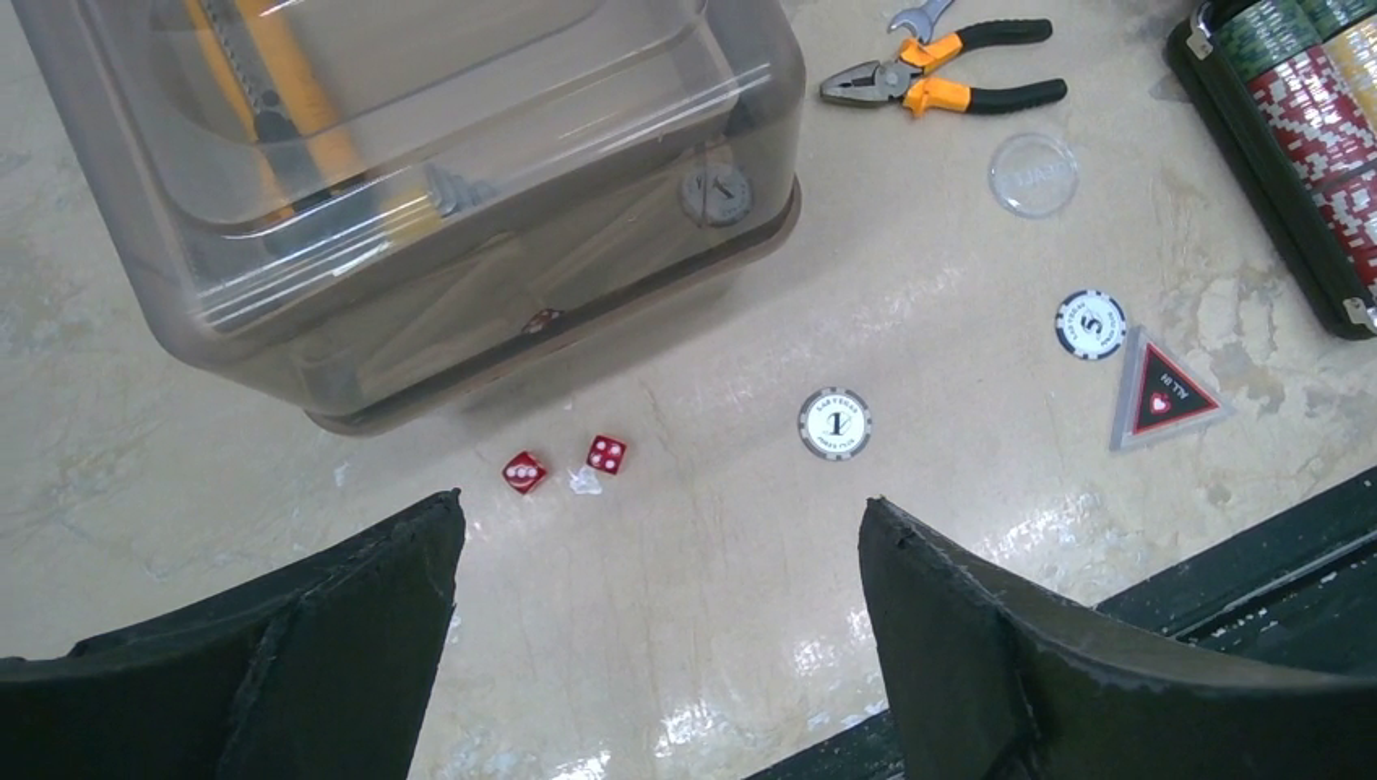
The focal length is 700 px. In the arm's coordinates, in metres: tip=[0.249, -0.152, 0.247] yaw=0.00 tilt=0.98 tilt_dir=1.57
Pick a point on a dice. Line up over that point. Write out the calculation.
Dice: pixel (609, 450)
Where the gripper would land: (681, 500)
Gap right in the picture ≈ -0.038 m
Gap up in the picture ≈ 0.026 m
Picture right, in the arm's axes = (cos(yaw), sin(yaw)) = (cos(0.00), sin(0.00)) = (1.000, 0.000)
Picture up, in the arm's axes = (-sin(yaw), cos(yaw)) = (0.000, 1.000)
Move = gap right * picture right + gap up * picture up = -0.038 * (1.000, 0.000) + 0.026 * (0.000, 1.000) = (-0.038, 0.026) m
Target = tip + move = (0.249, -0.152) + (-0.038, 0.026) = (0.211, -0.126) m
Length of the move = sqrt((-0.038)^2 + 0.026^2) = 0.046 m
Lined up before the move (within 0.02 m)? 0.046 >= 0.02, so no
